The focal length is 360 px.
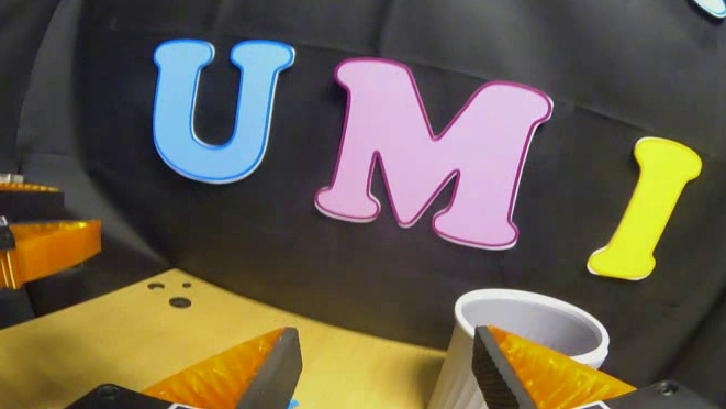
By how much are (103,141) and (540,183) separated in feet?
3.57

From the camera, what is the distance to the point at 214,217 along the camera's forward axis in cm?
75.3

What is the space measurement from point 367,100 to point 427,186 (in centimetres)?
19.1

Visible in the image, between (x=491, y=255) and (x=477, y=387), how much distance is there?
302 mm

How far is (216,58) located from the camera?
0.60 m

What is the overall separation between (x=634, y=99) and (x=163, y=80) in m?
0.93

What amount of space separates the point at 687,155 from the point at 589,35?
301 mm

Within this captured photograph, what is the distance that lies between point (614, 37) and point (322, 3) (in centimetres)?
51.9

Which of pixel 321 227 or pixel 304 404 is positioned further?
pixel 321 227

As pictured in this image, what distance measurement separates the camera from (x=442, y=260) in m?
0.63

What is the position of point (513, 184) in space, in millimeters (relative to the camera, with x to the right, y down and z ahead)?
(246, -35, 540)

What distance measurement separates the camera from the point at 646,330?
53.0 cm

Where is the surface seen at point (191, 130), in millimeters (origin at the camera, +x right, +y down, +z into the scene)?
(-365, -171, 669)

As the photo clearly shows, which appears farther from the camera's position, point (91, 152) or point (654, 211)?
point (91, 152)

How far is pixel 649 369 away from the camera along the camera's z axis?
0.54 metres

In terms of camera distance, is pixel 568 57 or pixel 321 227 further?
pixel 321 227

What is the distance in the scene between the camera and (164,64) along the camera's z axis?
2.064 feet

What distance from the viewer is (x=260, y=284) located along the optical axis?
2.582 feet

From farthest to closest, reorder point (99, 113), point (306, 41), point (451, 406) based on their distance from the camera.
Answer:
point (99, 113)
point (306, 41)
point (451, 406)

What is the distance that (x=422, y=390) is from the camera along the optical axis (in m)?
0.55

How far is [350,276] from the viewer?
698mm

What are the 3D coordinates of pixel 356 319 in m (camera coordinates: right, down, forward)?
(-0.017, 0.287, 0.738)

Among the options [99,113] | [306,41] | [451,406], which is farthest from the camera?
[99,113]
